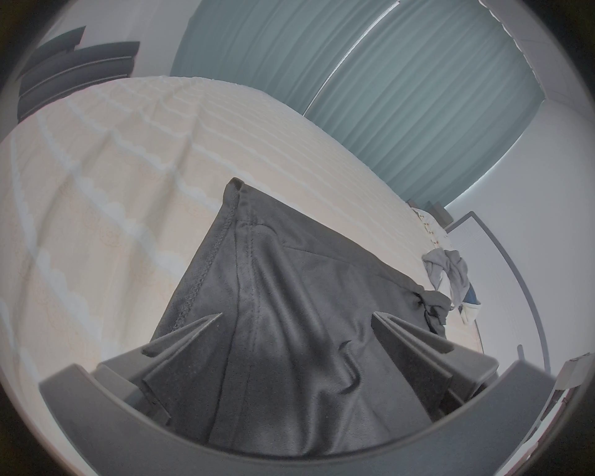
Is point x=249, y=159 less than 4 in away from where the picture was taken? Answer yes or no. no
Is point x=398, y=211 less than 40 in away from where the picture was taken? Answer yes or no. yes
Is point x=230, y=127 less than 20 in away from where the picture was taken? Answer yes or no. yes
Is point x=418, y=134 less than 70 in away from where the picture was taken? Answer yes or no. yes
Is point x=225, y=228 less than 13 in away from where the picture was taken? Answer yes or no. yes
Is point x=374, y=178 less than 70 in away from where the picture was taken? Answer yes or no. yes
